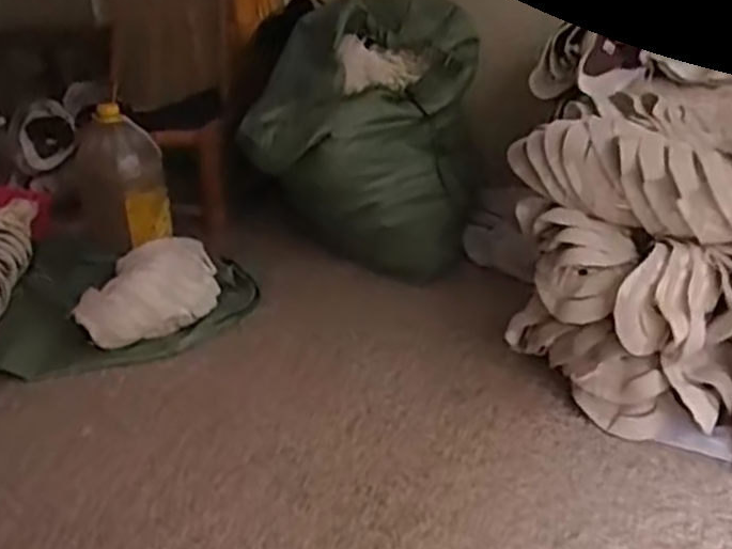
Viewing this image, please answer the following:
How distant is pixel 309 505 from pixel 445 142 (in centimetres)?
96.9

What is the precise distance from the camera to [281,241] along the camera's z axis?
1.970m

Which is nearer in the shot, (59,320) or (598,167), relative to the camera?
(598,167)

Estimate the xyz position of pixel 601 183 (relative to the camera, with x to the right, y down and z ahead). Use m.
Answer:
(0.378, -0.147, 1.339)

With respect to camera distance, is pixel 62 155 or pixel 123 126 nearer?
pixel 123 126

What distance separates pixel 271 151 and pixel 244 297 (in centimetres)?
31.4

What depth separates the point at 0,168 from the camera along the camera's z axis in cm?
220.0

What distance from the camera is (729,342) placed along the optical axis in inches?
50.53

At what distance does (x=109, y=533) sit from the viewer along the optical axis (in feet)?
3.742

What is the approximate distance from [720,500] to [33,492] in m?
0.979

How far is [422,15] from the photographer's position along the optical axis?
1868 mm

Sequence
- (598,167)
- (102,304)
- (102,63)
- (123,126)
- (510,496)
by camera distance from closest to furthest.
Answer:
(510,496) → (598,167) → (102,304) → (123,126) → (102,63)

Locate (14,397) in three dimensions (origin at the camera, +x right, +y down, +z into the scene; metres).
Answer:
(-0.591, 0.208, 1.400)

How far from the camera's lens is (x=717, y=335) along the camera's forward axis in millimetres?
1295

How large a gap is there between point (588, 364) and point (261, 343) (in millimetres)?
608

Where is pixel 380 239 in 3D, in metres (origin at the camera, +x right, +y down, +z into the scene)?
(0.033, -0.077, 1.840)

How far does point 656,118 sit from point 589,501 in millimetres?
722

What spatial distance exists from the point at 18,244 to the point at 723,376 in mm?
1357

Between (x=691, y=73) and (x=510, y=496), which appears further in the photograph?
(x=691, y=73)

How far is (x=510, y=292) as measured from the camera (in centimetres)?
176.2

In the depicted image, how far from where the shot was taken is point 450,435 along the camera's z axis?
1.324 m

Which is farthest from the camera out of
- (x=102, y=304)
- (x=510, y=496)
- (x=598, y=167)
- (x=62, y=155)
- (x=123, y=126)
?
(x=62, y=155)

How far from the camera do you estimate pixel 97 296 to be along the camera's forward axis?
152.0cm
